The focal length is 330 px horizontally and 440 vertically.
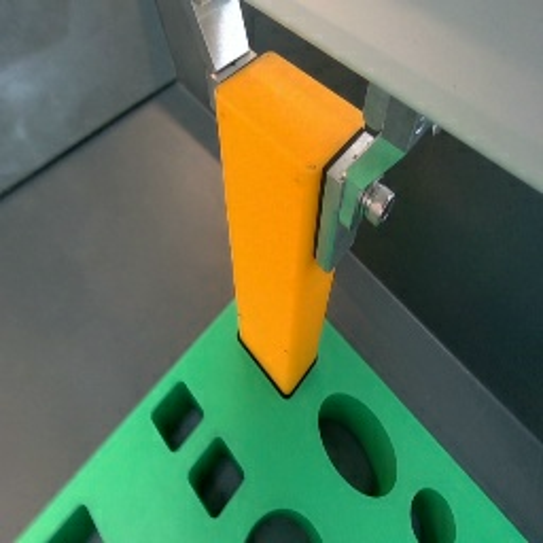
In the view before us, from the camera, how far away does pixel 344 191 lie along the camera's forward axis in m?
0.11

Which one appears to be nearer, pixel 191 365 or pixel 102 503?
pixel 102 503

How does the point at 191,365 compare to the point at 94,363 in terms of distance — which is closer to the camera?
the point at 191,365

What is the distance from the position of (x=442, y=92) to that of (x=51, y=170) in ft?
1.38

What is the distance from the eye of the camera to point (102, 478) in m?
0.20

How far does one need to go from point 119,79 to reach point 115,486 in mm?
359

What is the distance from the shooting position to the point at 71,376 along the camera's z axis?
278 millimetres

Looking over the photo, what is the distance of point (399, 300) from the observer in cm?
31.2

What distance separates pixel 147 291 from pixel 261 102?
230mm

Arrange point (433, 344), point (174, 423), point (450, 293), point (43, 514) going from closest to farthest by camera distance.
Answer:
point (43, 514) → point (174, 423) → point (450, 293) → point (433, 344)

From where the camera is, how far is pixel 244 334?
220 millimetres

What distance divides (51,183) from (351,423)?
0.36 metres

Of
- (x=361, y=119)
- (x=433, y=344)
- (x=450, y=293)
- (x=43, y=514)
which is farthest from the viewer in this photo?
(x=433, y=344)

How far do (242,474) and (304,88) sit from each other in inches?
6.85

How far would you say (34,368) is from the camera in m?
0.28

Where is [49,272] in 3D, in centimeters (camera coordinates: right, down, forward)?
(-21.0, 0.1, 32.0)

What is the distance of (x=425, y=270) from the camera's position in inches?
11.20

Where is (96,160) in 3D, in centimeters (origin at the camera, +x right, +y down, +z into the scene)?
(-19.7, -9.7, 38.4)

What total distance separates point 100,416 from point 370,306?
24.4cm

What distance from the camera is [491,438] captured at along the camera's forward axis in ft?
0.86

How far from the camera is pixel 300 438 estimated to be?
21.4cm

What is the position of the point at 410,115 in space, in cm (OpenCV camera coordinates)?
(4.1, -3.3, 9.2)

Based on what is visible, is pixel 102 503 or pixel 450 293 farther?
pixel 450 293
